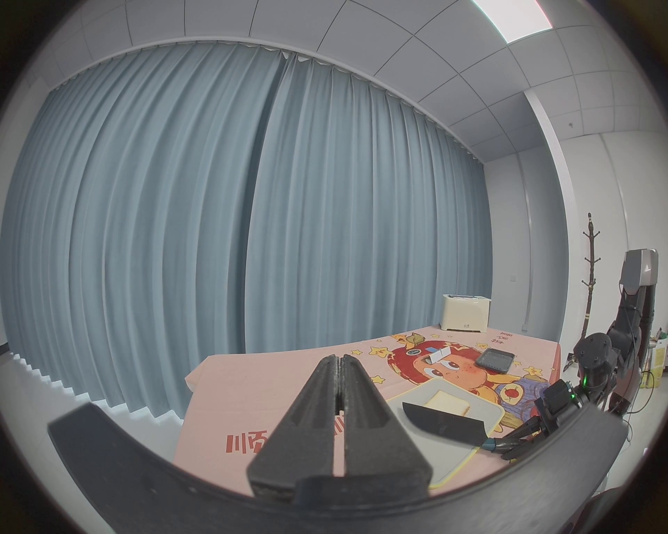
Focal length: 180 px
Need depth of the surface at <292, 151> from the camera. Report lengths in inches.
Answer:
Maybe 40.1in.
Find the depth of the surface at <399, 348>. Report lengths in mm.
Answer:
590mm from the camera.
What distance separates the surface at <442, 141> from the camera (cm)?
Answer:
Estimated at 178.0cm.
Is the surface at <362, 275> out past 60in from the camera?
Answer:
no
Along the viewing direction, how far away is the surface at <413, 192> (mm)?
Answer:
Roughly 1488mm from the viewpoint.
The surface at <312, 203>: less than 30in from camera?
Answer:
no
